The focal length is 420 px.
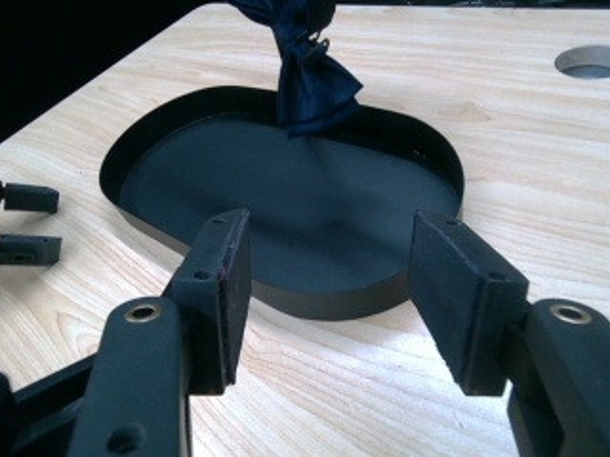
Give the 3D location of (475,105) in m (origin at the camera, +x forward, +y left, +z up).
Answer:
(0.319, -0.131, 0.094)

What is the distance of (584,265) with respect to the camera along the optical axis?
0.215 m

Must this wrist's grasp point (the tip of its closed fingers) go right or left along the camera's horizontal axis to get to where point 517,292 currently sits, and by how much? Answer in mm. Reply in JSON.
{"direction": "right", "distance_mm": 30}

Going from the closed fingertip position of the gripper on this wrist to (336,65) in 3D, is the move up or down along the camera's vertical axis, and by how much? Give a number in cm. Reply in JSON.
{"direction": "up", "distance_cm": 10.1}

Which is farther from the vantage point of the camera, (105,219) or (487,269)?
(105,219)

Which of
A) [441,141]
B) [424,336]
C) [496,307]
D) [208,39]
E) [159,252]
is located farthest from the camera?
[208,39]

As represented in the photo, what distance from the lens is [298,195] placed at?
0.297m

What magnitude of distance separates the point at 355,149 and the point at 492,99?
112mm

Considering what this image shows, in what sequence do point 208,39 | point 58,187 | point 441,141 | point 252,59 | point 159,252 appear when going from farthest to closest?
point 208,39, point 252,59, point 58,187, point 159,252, point 441,141

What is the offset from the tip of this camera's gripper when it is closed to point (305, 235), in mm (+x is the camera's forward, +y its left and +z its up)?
(158, 6, 2)

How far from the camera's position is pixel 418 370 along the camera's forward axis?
20.1 centimetres

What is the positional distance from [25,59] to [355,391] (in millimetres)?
1085

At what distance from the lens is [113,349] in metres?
0.060

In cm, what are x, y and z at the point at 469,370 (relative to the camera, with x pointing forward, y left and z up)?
(7.9, -3.1, -2.7)

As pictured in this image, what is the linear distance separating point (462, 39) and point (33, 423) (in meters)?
0.430

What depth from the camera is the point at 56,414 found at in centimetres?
6.2

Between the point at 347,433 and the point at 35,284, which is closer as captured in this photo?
the point at 347,433

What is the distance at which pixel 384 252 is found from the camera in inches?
9.71

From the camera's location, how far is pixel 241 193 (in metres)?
0.315

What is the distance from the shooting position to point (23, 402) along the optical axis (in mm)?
60

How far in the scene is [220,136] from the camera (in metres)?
0.374

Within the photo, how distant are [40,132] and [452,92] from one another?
1.498 feet

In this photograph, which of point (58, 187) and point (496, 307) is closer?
point (496, 307)

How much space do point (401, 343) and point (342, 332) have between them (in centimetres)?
3.1

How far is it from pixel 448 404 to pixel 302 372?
7.2cm

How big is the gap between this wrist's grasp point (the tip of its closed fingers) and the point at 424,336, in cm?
12.2

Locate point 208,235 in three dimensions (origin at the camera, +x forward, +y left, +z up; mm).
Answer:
(92, 21, -1)
